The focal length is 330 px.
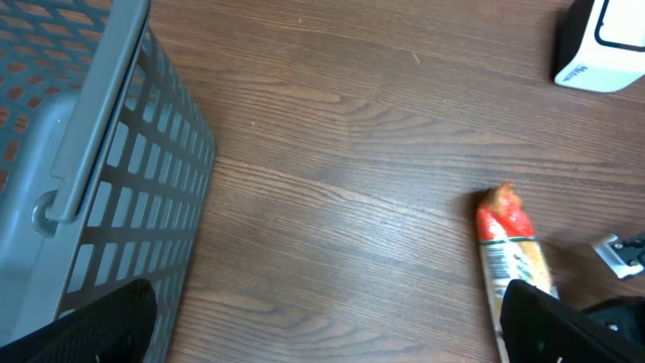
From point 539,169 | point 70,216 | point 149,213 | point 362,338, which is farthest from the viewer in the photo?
point 539,169

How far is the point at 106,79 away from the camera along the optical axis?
162 mm

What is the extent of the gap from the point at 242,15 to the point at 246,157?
0.693 feet

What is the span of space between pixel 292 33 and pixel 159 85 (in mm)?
282

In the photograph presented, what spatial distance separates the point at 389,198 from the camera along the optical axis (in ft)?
1.384

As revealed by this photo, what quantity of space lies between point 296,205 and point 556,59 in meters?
0.415

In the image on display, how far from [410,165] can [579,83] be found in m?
0.252

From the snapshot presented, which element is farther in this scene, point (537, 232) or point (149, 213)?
point (537, 232)

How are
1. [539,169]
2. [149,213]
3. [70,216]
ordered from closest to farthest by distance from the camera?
[70,216] → [149,213] → [539,169]

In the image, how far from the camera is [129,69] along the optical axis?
0.171 m

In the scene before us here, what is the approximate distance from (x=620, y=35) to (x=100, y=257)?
1.851 ft

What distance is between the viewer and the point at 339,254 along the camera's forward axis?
1.345 ft

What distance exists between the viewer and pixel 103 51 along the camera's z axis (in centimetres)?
16.5

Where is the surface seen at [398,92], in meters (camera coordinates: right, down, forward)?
(0.102, -0.123, 0.447)

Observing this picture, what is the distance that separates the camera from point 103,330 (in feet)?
0.229

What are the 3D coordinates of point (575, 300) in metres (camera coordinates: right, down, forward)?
(0.311, 0.146, 0.400)

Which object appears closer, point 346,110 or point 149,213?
point 149,213

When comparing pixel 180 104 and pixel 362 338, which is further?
pixel 362 338

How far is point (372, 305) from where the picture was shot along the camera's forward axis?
15.74 inches

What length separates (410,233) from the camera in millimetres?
414

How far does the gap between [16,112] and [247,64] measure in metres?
0.275

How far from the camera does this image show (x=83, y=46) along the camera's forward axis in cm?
32.8

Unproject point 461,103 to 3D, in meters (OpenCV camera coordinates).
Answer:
(0.187, -0.108, 0.444)
